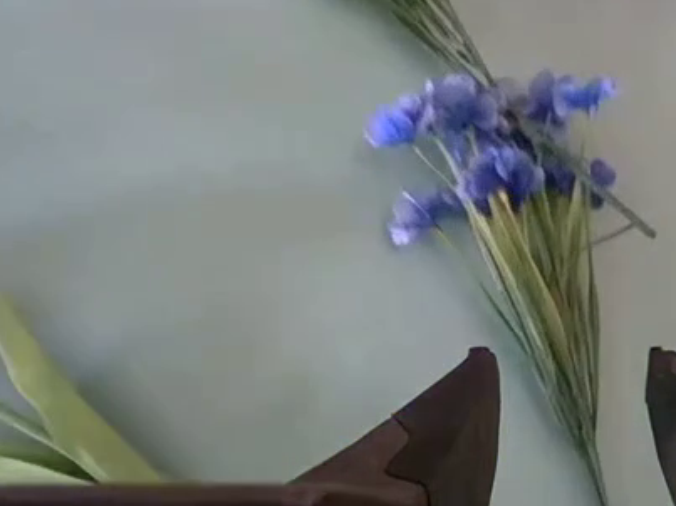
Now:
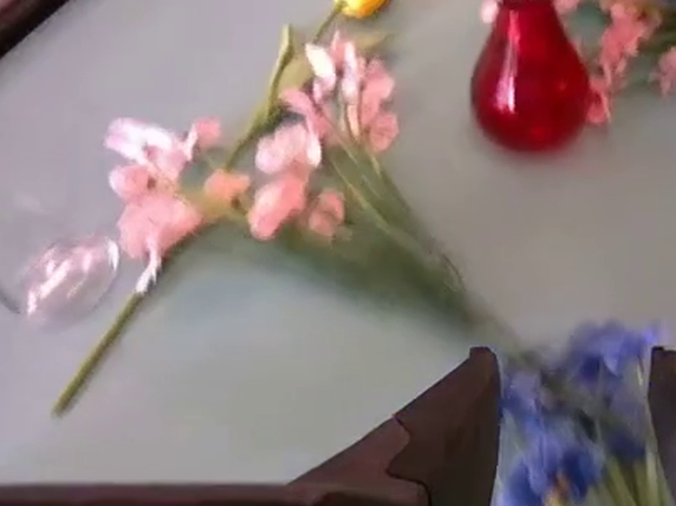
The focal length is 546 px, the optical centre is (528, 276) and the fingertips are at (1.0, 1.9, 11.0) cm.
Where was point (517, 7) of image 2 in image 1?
out of view
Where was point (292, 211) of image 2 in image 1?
out of view
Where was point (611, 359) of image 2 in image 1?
[560, 104]
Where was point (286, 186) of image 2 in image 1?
out of view
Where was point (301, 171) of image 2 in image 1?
out of view
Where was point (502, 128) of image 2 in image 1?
out of view
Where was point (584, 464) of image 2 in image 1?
[525, 181]
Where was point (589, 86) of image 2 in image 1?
out of view
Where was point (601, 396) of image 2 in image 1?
[547, 134]
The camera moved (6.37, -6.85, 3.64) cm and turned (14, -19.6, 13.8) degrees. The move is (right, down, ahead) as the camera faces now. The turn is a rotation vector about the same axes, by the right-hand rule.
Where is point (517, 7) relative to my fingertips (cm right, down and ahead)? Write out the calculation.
Same point in image 1: out of view, so can't triangulate
Depth by eye ≈ 25.1 cm
Right of the camera = (x − centre x) × depth / focal length = (517 − 528) × 25.1 / 546 = -0.5 cm
Down from the camera = (y − centre y) × depth / focal length = (7 − 276) × 25.1 / 546 = -12.4 cm
From the fingertips = (right, down, depth) − fingertips = (-0.5, -12.4, 25.1) − (1.0, 1.9, 11.0) = (-1.5, -14.3, 14.1) cm
Is that point where the fingertips would close? no
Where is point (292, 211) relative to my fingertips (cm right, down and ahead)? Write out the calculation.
Same point in image 1: out of view, so can't triangulate
Depth by eye ≈ 28.9 cm
Right of the camera = (x − centre x) × depth / focal length = (292 − 528) × 28.9 / 546 = -12.5 cm
Down from the camera = (y − centre y) × depth / focal length = (211 − 276) × 28.9 / 546 = -3.4 cm
From the fingertips = (right, down, depth) − fingertips = (-12.5, -3.4, 28.9) − (1.0, 1.9, 11.0) = (-13.5, -5.3, 17.9) cm
Is that point where the fingertips would close? no
